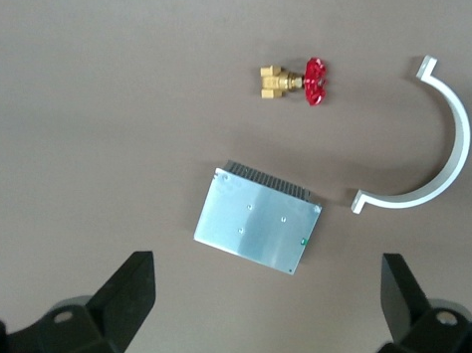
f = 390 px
[request] Tell me how far the end effector's fingertips are from the white curved clamp. Report lengths in centimetres.
[reply] 34 centimetres
